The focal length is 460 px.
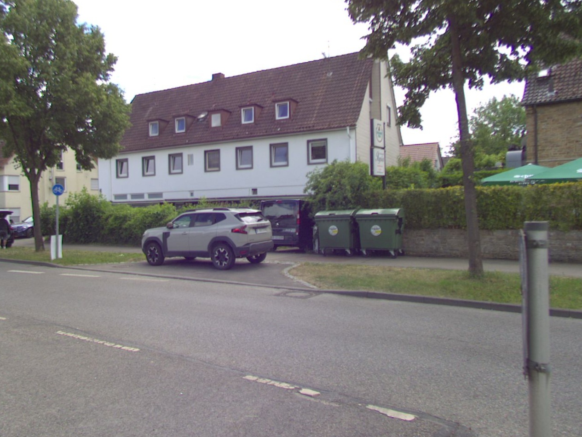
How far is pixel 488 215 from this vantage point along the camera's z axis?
13.7 m

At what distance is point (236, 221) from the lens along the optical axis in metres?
12.1

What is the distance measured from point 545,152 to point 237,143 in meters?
16.8

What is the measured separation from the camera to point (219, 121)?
33271 mm

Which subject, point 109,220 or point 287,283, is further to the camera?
point 109,220

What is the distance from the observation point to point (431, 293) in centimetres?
858

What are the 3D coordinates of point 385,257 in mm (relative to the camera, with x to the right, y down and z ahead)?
(2831, 1146, 14592)

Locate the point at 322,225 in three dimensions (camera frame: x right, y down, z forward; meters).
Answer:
(0.97, 0.21, 14.97)

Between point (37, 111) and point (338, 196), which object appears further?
point (37, 111)

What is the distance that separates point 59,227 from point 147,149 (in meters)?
10.5

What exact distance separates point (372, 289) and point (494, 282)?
2.23 m

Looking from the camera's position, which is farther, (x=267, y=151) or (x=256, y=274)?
(x=267, y=151)

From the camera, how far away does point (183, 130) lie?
1297 inches

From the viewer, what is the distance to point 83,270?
13.1m

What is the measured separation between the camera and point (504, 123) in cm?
5558

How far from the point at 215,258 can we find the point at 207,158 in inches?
769

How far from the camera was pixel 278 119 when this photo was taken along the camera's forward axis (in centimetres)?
2910

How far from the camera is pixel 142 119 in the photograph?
35.8 m

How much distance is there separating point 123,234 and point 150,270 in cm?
908

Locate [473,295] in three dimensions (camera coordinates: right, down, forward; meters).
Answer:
(3.02, 1.26, 8.28)

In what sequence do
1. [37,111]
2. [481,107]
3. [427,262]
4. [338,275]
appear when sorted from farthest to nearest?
[481,107]
[37,111]
[427,262]
[338,275]

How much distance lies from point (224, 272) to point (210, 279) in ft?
3.29

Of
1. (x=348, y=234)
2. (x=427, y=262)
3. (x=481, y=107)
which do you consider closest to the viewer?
(x=427, y=262)
